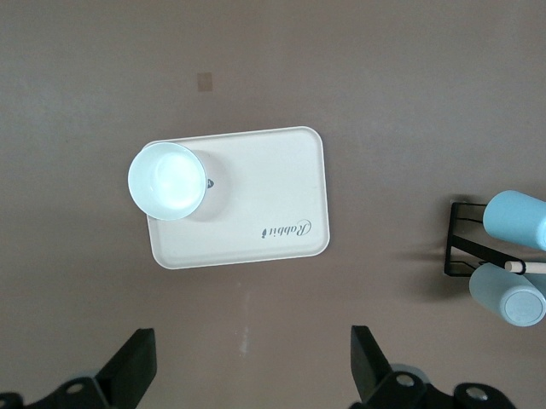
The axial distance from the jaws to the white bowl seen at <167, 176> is 0.38 m.
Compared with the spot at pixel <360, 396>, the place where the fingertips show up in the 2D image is higher.
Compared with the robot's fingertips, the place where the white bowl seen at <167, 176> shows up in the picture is higher.
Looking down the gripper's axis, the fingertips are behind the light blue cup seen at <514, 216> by 0.28 m.
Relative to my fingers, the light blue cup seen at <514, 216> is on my right.
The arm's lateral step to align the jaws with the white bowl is 0.17 m to the left.
